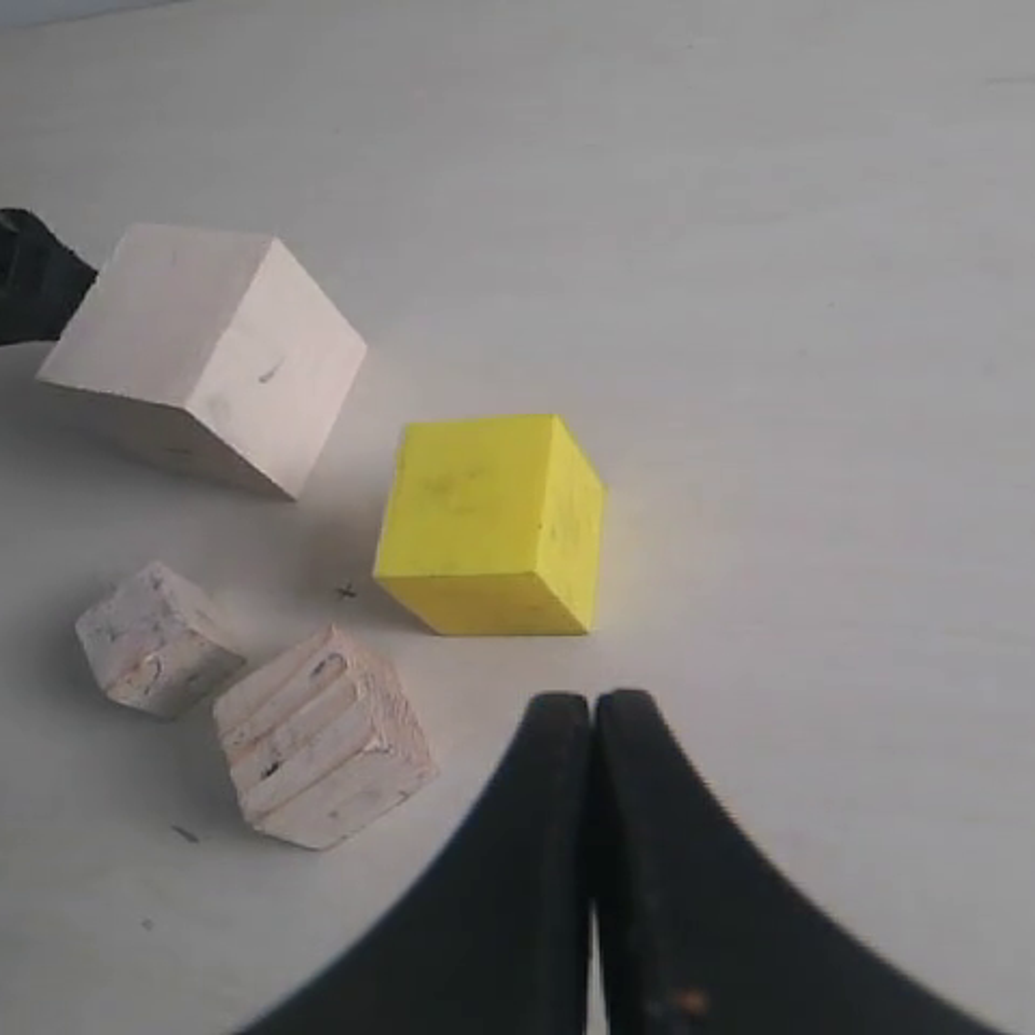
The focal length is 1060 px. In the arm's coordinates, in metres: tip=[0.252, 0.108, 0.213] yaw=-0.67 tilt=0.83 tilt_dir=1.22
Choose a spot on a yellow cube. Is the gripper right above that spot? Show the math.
Yellow cube: at (488, 550)
Where the gripper would land: (818, 894)
Error right in the image ~ -0.092 m
Error up in the image ~ 0.101 m
Image right, in the arm's axes = (cos(yaw), sin(yaw)) = (cos(-0.67), sin(-0.67)) = (0.784, -0.621)
Image up, in the arm's axes = (-sin(yaw), cos(yaw)) = (0.621, 0.784)
Move = error right * image right + error up * image up = -0.092 * (0.784, -0.621) + 0.101 * (0.621, 0.784) = (-0.009, 0.136) m
Goal = tip + move = (0.252, 0.108) + (-0.009, 0.136) = (0.243, 0.244) m
Length of the move = sqrt((-0.009)**2 + 0.136**2) = 0.136 m
Lined up (within 0.02 m)? 0.136 >= 0.02, so no
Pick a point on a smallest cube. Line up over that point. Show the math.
Smallest cube: at (158, 647)
Where the gripper would land: (818, 894)
Error right in the image ~ -0.229 m
Error up in the image ~ 0.085 m
Image right, in the arm's axes = (cos(yaw), sin(yaw)) = (cos(-0.67), sin(-0.67)) = (0.784, -0.621)
Image up, in the arm's axes = (-sin(yaw), cos(yaw)) = (0.621, 0.784)
Move = error right * image right + error up * image up = -0.229 * (0.784, -0.621) + 0.085 * (0.621, 0.784) = (-0.127, 0.209) m
Goal = tip + move = (0.252, 0.108) + (-0.127, 0.209) = (0.125, 0.317) m
Length of the move = sqrt((-0.127)**2 + 0.209**2) = 0.245 m
Lined up already (within 0.02 m)? 0.245 >= 0.02, so no
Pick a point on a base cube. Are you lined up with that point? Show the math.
Base cube: at (205, 354)
Where the gripper would land: (818, 894)
Error right in the image ~ -0.195 m
Error up in the image ~ 0.178 m
Image right, in the arm's axes = (cos(yaw), sin(yaw)) = (cos(-0.67), sin(-0.67)) = (0.784, -0.621)
Image up, in the arm's axes = (-sin(yaw), cos(yaw)) = (0.621, 0.784)
Move = error right * image right + error up * image up = -0.195 * (0.784, -0.621) + 0.178 * (0.621, 0.784) = (-0.042, 0.261) m
Goal = tip + move = (0.252, 0.108) + (-0.042, 0.261) = (0.210, 0.369) m
Length of the move = sqrt((-0.042)**2 + 0.261**2) = 0.264 m
Lined up (within 0.02 m)? 0.264 >= 0.02, so no
